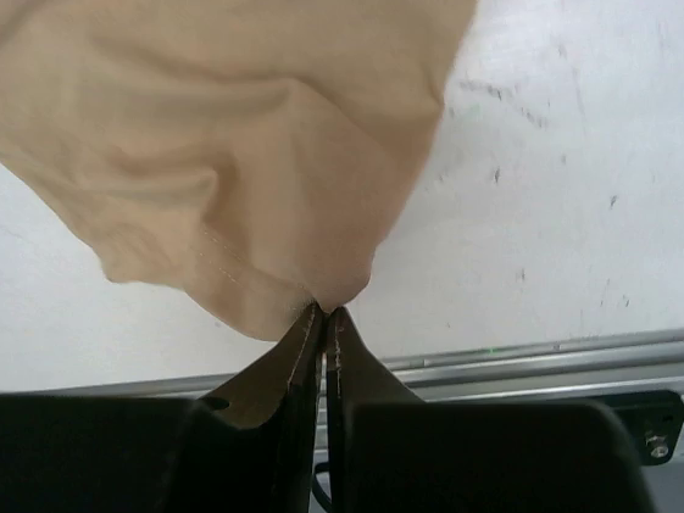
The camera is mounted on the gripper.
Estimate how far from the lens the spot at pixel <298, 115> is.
Approx. 17.7 centimetres

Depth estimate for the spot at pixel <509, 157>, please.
Approx. 18.8 centimetres

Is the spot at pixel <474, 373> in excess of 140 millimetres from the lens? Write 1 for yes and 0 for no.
1

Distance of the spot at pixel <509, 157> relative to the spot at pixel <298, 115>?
Approx. 8.4 centimetres

